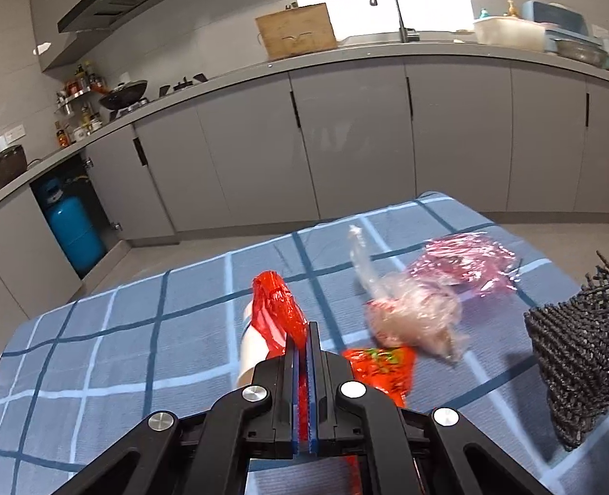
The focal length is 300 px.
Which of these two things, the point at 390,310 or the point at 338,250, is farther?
the point at 338,250

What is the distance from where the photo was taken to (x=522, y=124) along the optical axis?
0.874 m

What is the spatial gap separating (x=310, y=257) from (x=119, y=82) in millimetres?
2154

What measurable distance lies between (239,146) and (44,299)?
1.240 meters

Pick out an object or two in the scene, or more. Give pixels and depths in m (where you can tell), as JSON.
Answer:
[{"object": "red plastic bag", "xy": [277, 307], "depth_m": 0.120}, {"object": "net", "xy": [578, 353]}]

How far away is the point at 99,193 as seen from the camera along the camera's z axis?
149.4cm

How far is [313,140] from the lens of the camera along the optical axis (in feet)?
3.697

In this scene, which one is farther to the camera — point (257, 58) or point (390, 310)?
point (257, 58)

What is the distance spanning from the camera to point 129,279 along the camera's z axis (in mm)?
1429

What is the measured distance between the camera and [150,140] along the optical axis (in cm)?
124.4

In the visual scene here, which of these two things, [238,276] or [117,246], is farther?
[117,246]

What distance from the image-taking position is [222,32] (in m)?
1.366

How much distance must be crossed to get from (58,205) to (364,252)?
1800mm

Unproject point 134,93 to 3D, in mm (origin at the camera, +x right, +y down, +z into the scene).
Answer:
(-954, -889, 1350)

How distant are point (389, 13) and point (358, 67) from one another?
0.680 m

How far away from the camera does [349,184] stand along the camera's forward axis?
47.65 inches

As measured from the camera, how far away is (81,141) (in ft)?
4.192

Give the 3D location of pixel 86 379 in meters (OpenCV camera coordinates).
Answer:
(-0.276, 0.165, 0.279)
